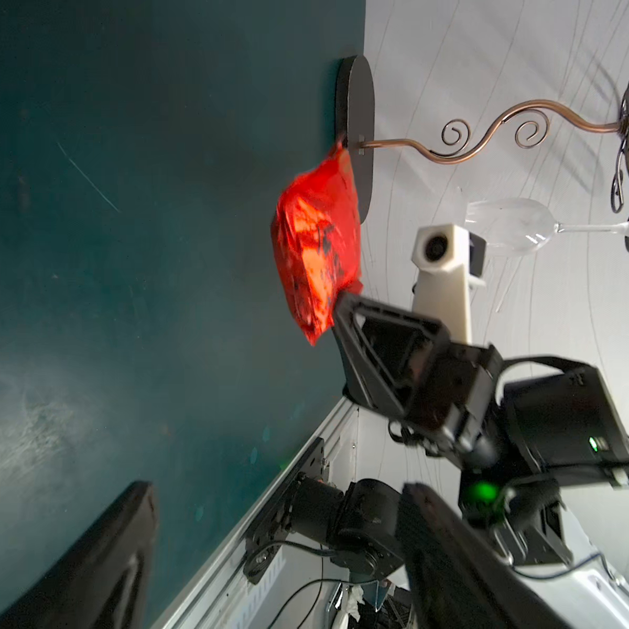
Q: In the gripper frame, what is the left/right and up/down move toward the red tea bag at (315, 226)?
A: right 1.8 centimeters and up 4.0 centimeters
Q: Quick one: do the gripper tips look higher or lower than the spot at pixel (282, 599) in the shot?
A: higher
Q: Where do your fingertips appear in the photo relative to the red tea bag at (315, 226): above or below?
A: below
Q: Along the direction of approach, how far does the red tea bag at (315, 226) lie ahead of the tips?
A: about 11.8 centimeters
